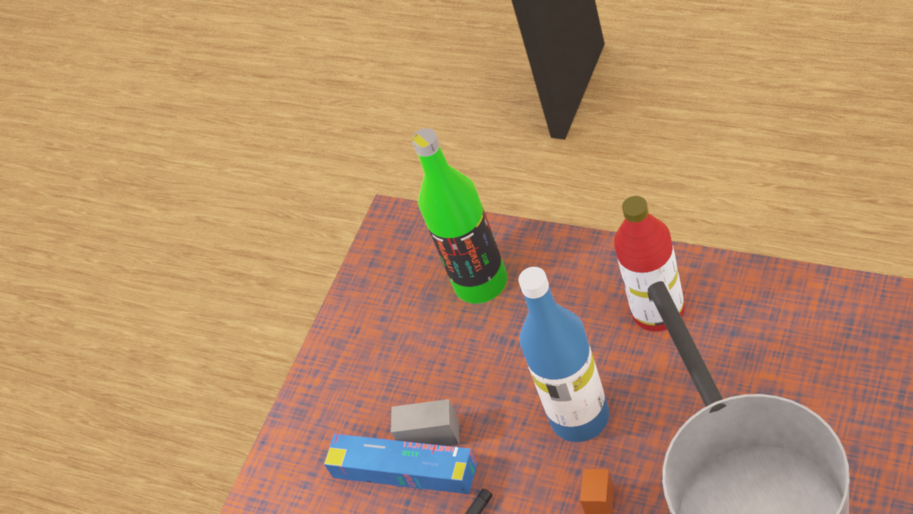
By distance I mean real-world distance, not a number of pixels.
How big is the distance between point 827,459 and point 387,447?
53.2 centimetres

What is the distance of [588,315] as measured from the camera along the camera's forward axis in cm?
183.9

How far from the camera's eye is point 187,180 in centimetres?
344.6

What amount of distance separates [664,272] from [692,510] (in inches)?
11.28

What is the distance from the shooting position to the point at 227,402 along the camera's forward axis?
9.896 ft

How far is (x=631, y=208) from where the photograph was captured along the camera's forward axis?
1647 millimetres

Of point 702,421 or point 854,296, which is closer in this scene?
point 702,421

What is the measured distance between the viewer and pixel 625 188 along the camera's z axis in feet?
10.171

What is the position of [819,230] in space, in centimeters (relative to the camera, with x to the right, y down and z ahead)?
(75.5, -5.6, 291.2)

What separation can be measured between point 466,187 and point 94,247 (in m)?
1.866

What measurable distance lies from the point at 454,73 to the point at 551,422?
1839 millimetres

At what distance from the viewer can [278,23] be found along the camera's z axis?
3.711 metres

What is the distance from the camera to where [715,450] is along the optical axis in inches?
65.24

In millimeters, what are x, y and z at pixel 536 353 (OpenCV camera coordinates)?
(91, 109, 1587)

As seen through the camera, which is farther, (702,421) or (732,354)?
(732,354)

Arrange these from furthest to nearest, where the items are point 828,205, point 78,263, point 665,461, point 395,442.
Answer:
point 78,263
point 828,205
point 395,442
point 665,461

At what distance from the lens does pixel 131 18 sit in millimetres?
3873
